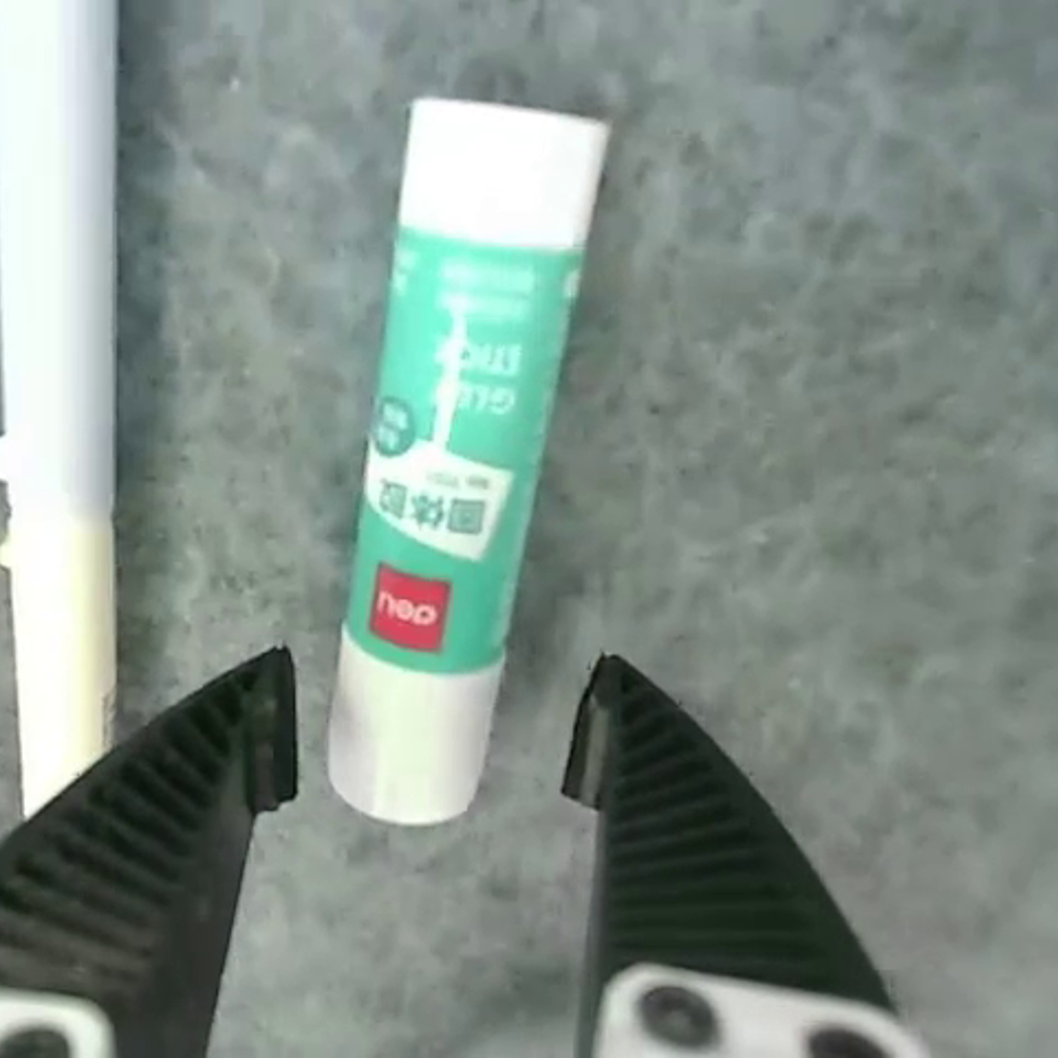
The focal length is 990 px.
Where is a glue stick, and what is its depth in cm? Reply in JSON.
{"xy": [501, 177], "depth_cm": 9.8}
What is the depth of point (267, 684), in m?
0.12
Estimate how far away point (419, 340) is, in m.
0.11
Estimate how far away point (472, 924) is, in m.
0.15
